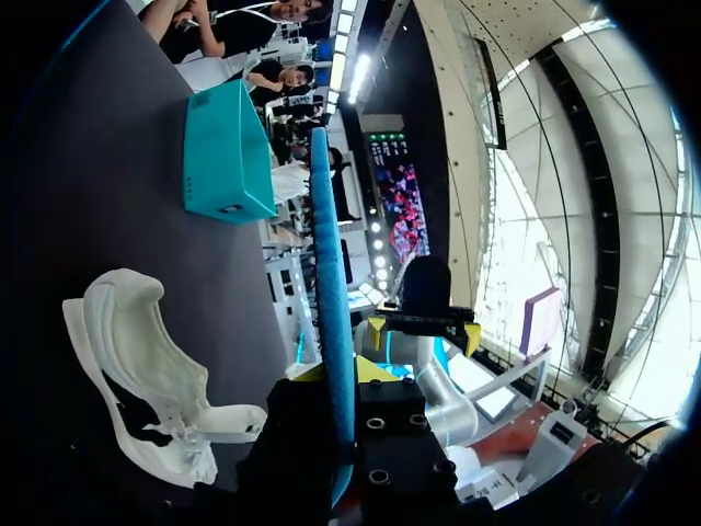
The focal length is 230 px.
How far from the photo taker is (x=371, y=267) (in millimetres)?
6631

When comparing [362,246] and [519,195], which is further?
[362,246]

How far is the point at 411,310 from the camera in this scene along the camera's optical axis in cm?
30.1

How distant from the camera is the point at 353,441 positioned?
6.1 cm

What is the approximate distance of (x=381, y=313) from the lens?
0.948ft

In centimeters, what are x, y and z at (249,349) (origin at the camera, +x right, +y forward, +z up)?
(-29.1, 61.0, -23.7)

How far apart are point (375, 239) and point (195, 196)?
20.234 ft

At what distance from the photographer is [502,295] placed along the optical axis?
15.761 feet

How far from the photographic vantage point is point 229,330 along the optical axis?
509 mm

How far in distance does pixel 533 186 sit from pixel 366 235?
4.662 metres

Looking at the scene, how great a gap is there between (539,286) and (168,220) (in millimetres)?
5684

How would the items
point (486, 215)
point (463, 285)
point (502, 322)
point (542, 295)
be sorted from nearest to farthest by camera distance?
point (542, 295)
point (502, 322)
point (486, 215)
point (463, 285)

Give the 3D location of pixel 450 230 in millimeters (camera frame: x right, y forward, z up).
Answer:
(2688, 5603, 987)

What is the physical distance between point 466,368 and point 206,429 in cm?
434.7

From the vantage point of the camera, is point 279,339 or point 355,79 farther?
point 355,79

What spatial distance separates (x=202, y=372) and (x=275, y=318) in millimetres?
877

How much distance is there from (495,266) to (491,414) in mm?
3986

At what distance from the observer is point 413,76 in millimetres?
4496

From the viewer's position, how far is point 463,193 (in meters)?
5.194

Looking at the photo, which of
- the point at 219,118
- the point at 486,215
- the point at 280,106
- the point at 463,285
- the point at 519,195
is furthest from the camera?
the point at 463,285

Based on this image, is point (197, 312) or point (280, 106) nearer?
point (197, 312)

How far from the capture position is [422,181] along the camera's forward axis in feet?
19.406

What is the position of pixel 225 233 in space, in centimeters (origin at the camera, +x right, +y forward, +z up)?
(-35.1, 59.2, 9.8)
